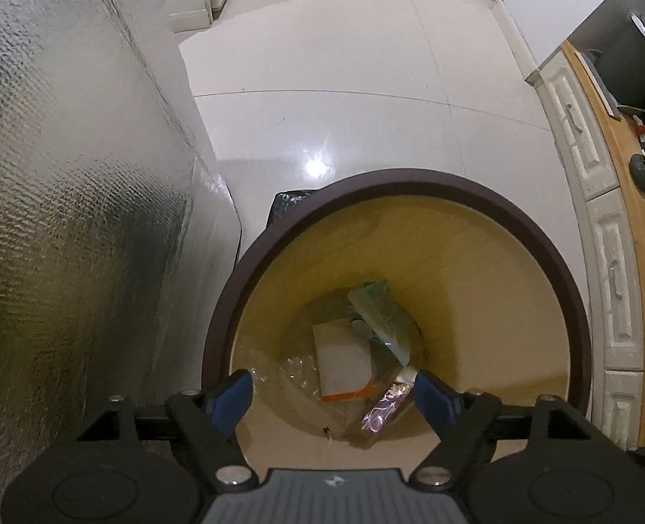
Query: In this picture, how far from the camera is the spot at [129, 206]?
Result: 215 mm
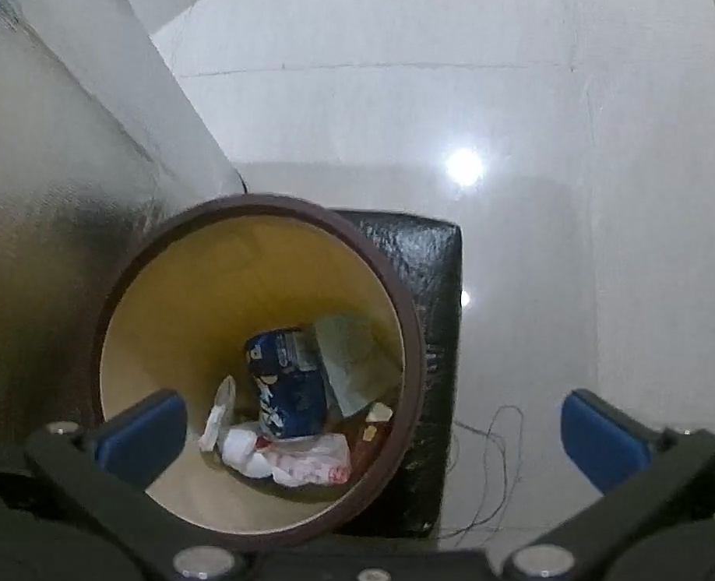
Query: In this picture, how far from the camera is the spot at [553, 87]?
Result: 965 mm
